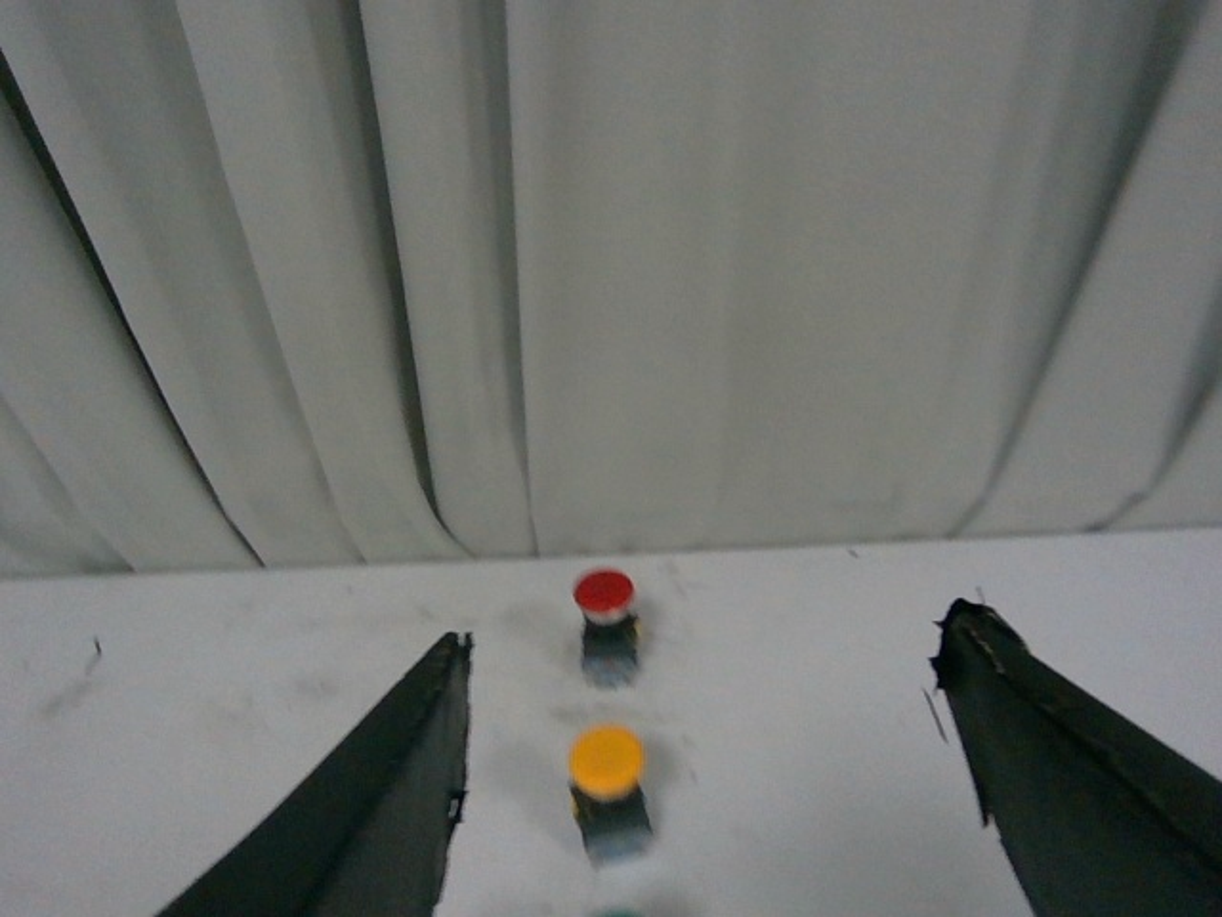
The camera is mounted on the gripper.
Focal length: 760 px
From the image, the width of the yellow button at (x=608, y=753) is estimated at 36 mm.
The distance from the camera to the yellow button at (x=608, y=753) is 374 mm.
